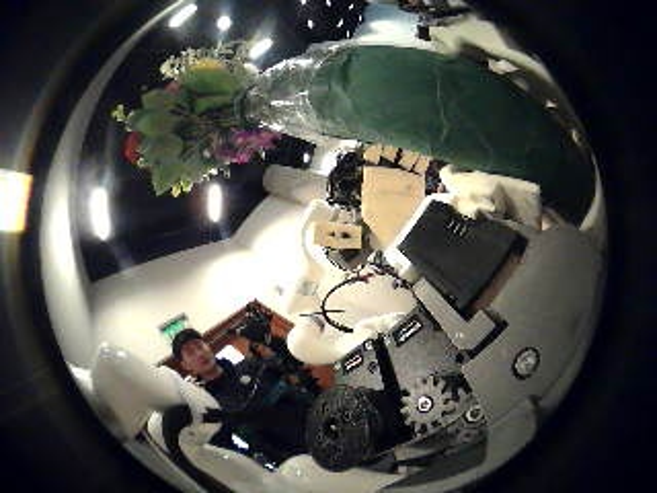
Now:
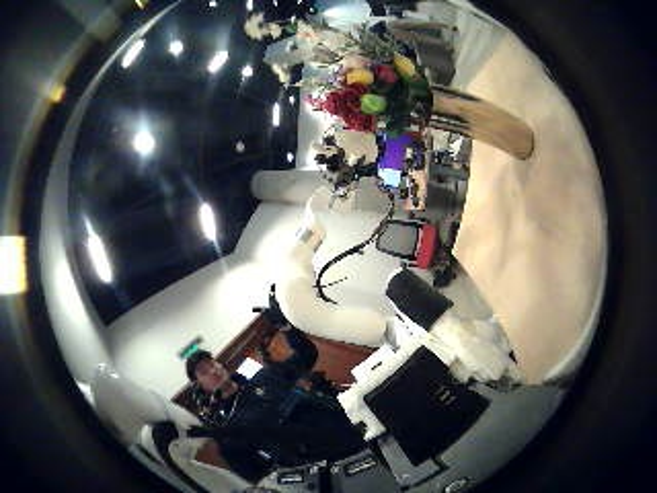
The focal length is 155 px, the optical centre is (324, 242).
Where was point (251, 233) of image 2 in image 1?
[253, 222]
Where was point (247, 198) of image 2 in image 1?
[257, 188]
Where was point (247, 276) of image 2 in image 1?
[240, 264]
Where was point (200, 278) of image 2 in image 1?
[194, 256]
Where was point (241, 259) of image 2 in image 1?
[238, 246]
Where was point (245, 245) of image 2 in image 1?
[245, 233]
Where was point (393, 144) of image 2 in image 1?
hidden
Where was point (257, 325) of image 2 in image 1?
[243, 315]
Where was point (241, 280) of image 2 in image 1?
[235, 267]
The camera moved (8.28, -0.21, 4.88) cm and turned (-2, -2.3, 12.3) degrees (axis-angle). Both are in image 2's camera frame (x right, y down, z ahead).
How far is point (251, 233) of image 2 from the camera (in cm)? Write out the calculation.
In image 1: (253, 222)
Lens distortion: small
Corrected for the turn = (253, 222) rotated by (2, 2.3, -12.3) degrees = (257, 232)
Shift in x = 257 − 251 = 6 px, too small to triangulate
Depth ≈ 256.5 cm
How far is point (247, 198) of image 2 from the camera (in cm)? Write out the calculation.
In image 1: (257, 188)
Lens distortion: small
Corrected for the turn = (257, 188) rotated by (2, 2.3, -12.3) degrees = (253, 198)
Shift in x = 253 − 247 = 6 px, too small to triangulate
Depth ≈ 307.1 cm
